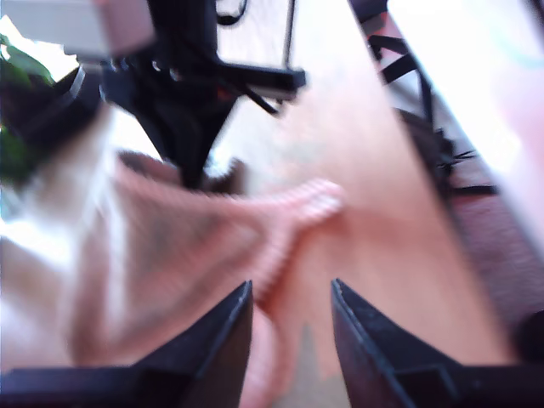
What's the range from the camera to the spot at pixel (262, 296)? Measure in cm.
23.1 cm

What's the range from the camera to the spot at pixel (104, 358)? Measure in cm.
25.4 cm

What's the range from the camera to the spot at pixel (185, 162)? Measure in cm.
25.6 cm

What's the range from the camera to the spot at pixel (195, 204)? Measure in cm.
23.5 cm

What's the range from the camera to the spot at pixel (303, 367)? Measure in cm.
19.3 cm

